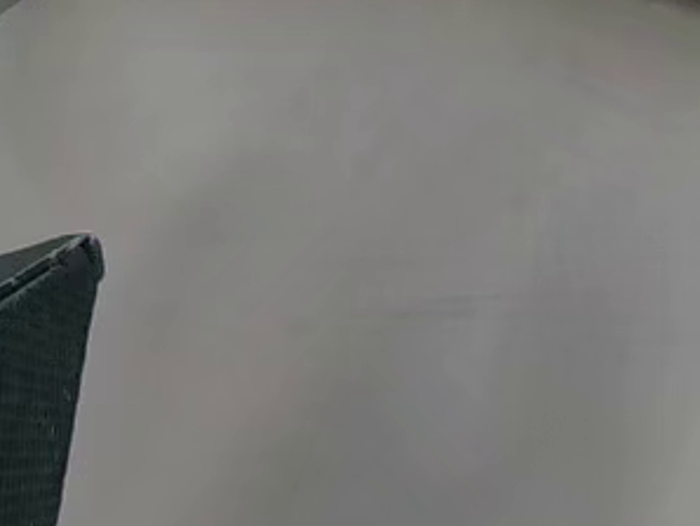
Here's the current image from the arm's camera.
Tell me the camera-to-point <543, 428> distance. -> 16.6 centimetres.
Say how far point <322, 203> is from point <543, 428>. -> About 5.9 centimetres.
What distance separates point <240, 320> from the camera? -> It's about 17.2 centimetres away.
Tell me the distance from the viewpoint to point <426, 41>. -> Roughly 20.0 centimetres from the viewpoint.
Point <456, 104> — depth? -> It's roughly 19.5 centimetres from the lens.
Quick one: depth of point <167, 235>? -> Maybe 17.7 centimetres.
